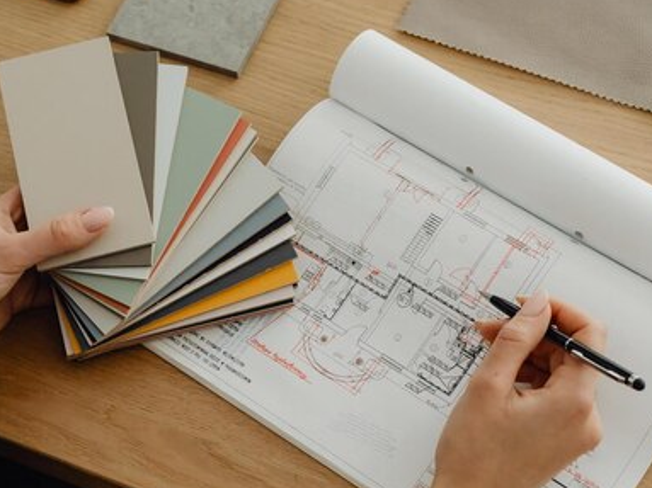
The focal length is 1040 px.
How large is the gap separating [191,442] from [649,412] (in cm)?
38

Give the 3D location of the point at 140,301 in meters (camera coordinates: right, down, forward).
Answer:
(-0.16, 0.05, 0.88)

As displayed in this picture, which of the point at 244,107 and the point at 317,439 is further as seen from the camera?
the point at 244,107

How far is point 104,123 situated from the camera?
0.92m

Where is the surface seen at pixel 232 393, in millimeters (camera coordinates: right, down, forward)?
(-79, 127, 880)

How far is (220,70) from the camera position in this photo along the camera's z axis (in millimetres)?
1029

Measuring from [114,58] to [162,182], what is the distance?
128mm

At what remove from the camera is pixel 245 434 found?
870mm

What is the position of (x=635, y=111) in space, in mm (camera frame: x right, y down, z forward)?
(293, -126, 989)

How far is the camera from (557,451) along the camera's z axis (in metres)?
0.81

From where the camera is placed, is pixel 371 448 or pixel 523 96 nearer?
pixel 371 448

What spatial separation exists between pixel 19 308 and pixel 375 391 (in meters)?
0.33

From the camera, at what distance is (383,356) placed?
89 cm

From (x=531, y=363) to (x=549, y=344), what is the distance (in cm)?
3

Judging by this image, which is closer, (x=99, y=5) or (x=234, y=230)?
(x=234, y=230)

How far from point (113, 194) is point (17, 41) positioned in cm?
26

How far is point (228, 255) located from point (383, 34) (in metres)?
0.29

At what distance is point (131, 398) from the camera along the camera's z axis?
0.89 meters

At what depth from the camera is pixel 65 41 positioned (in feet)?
3.47

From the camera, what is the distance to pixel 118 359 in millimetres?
906

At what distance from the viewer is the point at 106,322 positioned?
2.87 ft
